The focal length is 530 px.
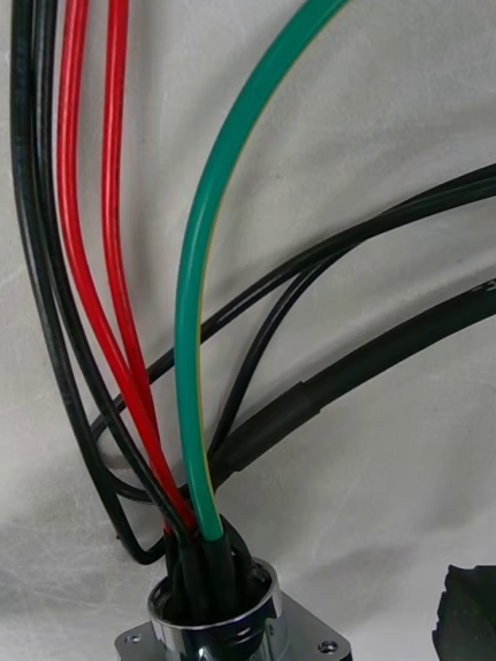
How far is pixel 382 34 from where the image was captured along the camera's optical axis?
6.3 cm

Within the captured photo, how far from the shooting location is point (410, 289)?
0.080 metres

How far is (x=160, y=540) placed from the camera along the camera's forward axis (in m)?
0.092

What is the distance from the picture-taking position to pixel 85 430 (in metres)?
0.076

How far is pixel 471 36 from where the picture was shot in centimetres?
6.5

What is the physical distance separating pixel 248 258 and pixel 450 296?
0.033m

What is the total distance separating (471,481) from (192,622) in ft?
0.189

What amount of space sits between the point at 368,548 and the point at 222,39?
0.301 feet

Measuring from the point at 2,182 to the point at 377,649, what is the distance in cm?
12.3

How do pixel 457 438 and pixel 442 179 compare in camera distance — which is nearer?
pixel 442 179

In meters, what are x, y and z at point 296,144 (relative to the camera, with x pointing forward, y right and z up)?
(0.067, 0.006, 0.023)

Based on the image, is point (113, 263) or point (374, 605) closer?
point (113, 263)

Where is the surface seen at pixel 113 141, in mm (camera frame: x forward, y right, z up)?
(61, -16, 22)

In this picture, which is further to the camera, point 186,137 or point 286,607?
point 286,607

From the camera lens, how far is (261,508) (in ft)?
0.310

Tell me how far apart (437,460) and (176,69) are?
77 mm

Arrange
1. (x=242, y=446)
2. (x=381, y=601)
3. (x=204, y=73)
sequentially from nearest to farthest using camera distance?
(x=204, y=73)
(x=242, y=446)
(x=381, y=601)

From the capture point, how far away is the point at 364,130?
0.221 ft

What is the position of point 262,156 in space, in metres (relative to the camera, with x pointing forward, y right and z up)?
(0.067, 0.002, 0.022)

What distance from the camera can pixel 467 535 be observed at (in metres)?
0.107

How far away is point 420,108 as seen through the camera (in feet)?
0.220

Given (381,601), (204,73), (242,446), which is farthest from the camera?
(381,601)

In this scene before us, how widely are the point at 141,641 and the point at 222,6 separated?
9.6 cm
